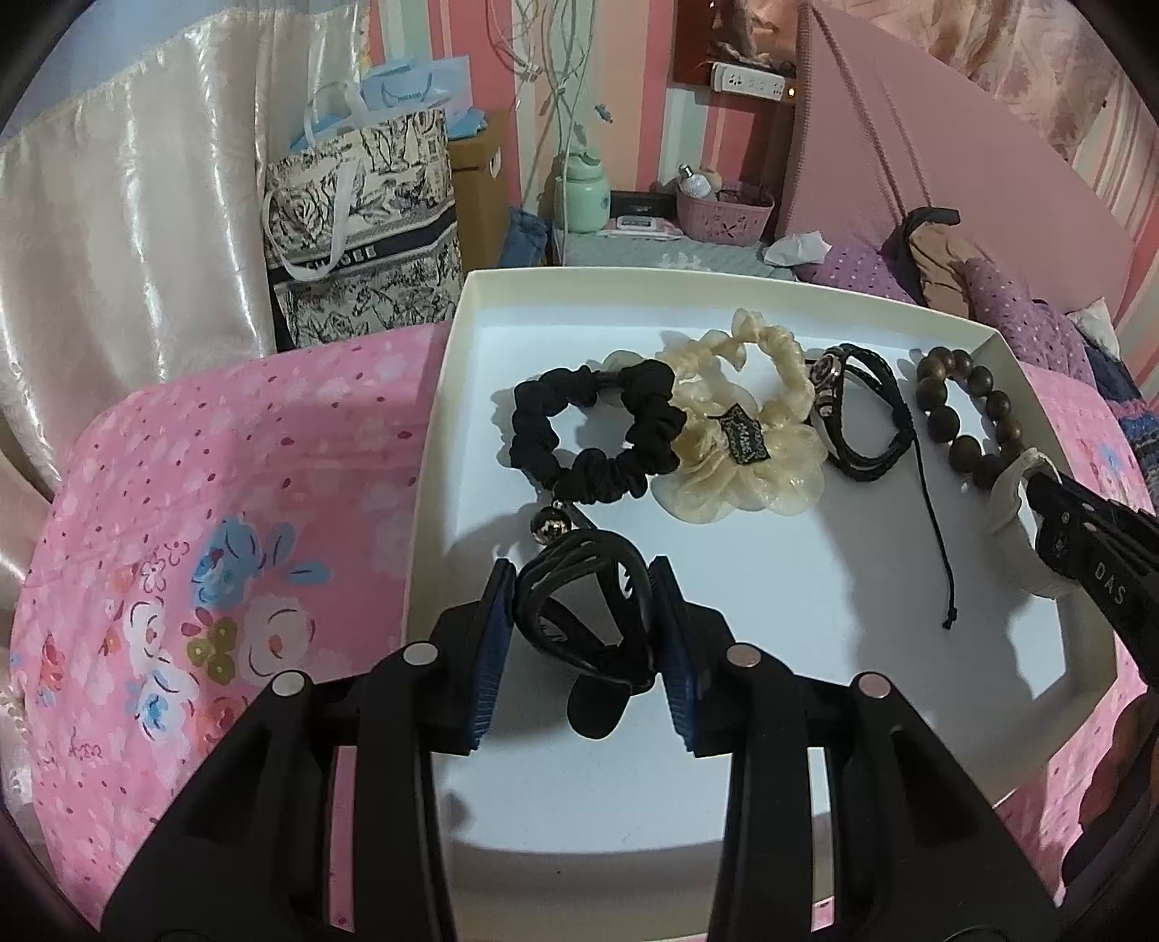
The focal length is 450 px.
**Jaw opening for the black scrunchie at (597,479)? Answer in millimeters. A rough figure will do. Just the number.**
60

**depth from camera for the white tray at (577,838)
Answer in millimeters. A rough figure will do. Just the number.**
100

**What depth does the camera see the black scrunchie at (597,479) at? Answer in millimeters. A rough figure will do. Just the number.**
146

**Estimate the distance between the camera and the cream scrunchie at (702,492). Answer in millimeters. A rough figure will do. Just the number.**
150

